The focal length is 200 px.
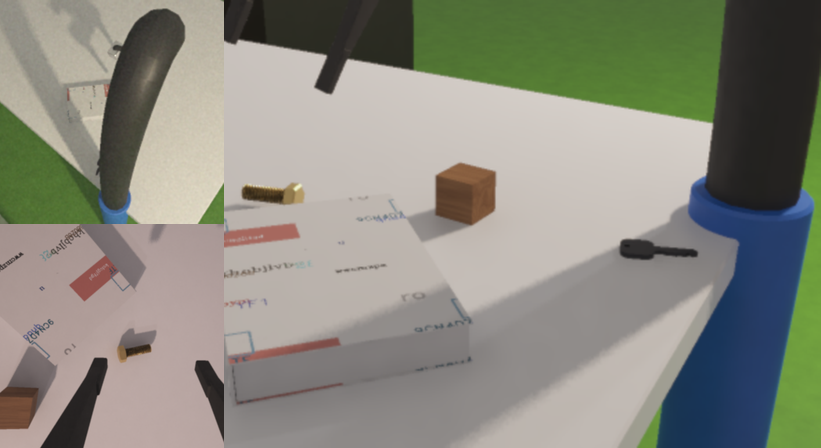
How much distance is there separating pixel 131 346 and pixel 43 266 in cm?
13.5

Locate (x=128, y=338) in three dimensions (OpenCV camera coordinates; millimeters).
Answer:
(23, 4, 257)

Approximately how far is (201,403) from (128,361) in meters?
0.14

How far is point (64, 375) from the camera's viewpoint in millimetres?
248

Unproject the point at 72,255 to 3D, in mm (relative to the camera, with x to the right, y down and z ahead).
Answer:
(-41, -86, 217)

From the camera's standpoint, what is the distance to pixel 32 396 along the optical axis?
21.7 cm

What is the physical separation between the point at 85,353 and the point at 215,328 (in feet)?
0.64

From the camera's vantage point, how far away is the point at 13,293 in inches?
8.34

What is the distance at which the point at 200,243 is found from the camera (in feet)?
0.87

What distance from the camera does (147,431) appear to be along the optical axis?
268 mm

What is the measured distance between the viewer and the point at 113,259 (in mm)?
248

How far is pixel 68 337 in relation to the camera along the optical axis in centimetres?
22.2

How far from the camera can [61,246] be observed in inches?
8.48

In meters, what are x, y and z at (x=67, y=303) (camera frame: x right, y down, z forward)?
(-0.046, -0.035, 0.219)

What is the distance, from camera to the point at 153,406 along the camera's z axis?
26.8 centimetres
